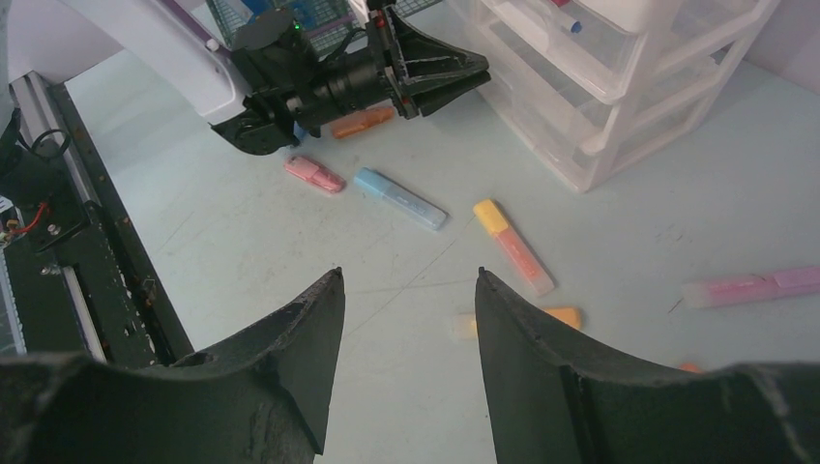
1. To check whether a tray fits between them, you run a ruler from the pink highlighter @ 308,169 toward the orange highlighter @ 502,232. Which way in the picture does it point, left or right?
right
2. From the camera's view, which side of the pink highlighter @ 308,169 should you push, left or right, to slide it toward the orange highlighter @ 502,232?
left
